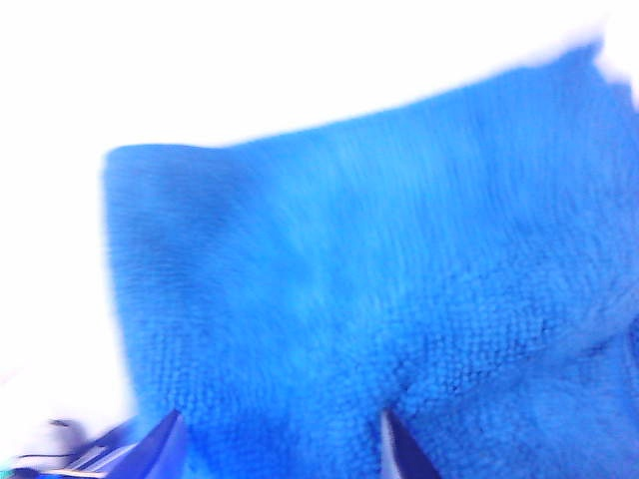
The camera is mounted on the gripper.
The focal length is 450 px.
Operator: Distance from the rag near column 378, row 289 to pixel column 577, row 153? Roughly is fine.
Robot: 7cm.
Operator: How far is pixel column 621, row 402 located from pixel column 409, row 239? Roughly is fine.
Robot: 7cm.
Operator: Tell me the distance from the camera to the rag near column 378, row 289. Roughly is fine.
Robot: 12cm.
Operator: Pixel column 409, row 239 — depth? Roughly is fine.
Robot: 13cm.
Operator: What's the depth to pixel column 160, row 84? Roughly is fine.
Robot: 16cm.
Operator: From where this photo was taken, how far away is pixel column 533, row 424? Roughly is fine.
Robot: 11cm.
Operator: Which is the far one, pixel column 165, row 24 or pixel column 621, row 402?
Robot: Pixel column 165, row 24.
